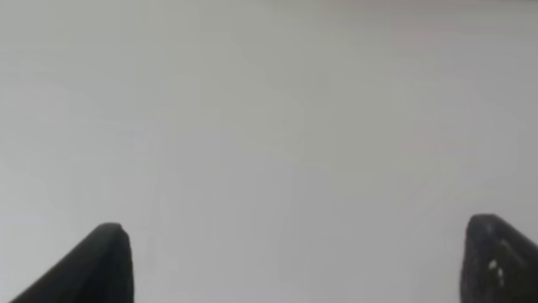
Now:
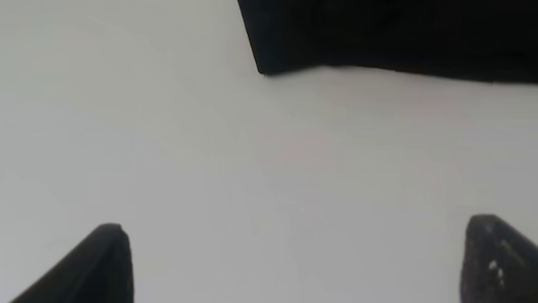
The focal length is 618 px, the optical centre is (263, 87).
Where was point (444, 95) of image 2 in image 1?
[454, 7]
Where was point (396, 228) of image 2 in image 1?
[395, 147]
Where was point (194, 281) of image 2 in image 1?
[191, 196]
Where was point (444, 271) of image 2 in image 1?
[439, 192]
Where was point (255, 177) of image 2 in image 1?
[253, 91]
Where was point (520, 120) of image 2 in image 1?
[531, 36]
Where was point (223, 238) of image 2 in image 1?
[221, 154]
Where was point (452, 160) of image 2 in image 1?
[457, 78]
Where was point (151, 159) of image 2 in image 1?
[147, 70]
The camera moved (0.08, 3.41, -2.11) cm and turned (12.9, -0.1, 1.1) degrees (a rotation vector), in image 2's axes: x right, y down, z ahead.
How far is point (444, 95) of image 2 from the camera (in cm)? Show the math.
Same point in image 1: (454, 7)
Lens distortion: small
Without the rotation = (454, 7) rotated by (-12.9, 0.1, -1.1) degrees = (454, 143)
Shift in y = 143 - 95 = 48 px
Pixels from centre = 143 - 87 = 56 px
Depth = (focal length * move down - pixels from centre * move ahead) / shift = (618 * 3.41 - 56 * (-2.11)) / 48 = (2107.38 - (-118.16)) / 48 = 2225.54 / 48 = 46.4 cm
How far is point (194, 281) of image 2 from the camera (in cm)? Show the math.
Same point in image 1: (191, 196)
Lens distortion: small
Without the rotation = (191, 196) rotated by (-12.9, 0.1, -1.1) degrees = (191, 350)
Shift in y = 350 - 281 = 69 px
Pixels from centre = 350 - 87 = 263 px
Depth = (focal length * move down - pixels from centre * move ahead) / shift = (618 * 3.41 - 263 * (-2.11)) / 69 = (2107.38 - (-554.93)) / 69 = 2662.31 / 69 = 38.6 cm
